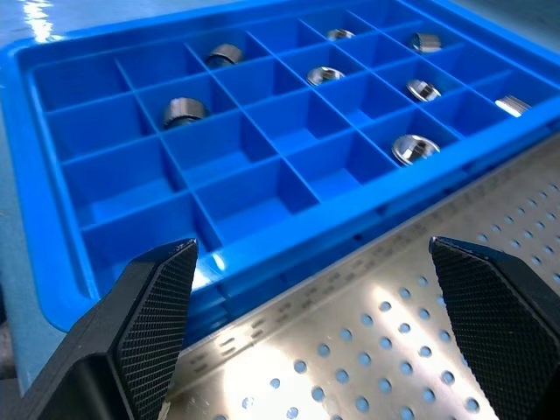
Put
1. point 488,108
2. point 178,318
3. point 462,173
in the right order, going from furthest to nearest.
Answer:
1. point 488,108
2. point 462,173
3. point 178,318

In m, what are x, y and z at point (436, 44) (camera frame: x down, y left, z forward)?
(-0.150, -0.147, 0.310)

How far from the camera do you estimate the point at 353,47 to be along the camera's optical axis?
1.014 feet

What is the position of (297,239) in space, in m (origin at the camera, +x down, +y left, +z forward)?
(0.013, -0.010, 0.148)

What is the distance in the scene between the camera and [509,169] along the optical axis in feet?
0.73

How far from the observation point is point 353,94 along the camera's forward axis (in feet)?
0.92

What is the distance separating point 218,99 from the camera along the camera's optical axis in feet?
0.85

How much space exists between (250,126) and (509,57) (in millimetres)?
224

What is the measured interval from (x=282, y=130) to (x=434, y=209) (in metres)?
0.13

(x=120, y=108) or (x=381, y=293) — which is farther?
(x=120, y=108)

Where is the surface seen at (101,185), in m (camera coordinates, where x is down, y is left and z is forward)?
(-0.015, 0.108, 0.218)

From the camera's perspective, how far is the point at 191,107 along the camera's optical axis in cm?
24.6

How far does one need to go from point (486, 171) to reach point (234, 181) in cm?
16.4

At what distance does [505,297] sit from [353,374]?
0.385ft

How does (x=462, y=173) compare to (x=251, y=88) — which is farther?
(x=251, y=88)

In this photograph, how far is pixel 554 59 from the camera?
10.13 inches

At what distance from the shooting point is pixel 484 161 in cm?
20.9

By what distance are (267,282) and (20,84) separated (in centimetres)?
19.0

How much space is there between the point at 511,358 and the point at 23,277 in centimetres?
22.2

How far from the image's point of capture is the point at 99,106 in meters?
0.23

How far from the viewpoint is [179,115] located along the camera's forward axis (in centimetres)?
24.1

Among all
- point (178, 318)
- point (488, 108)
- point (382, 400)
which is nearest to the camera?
point (178, 318)

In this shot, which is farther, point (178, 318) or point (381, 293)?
point (381, 293)
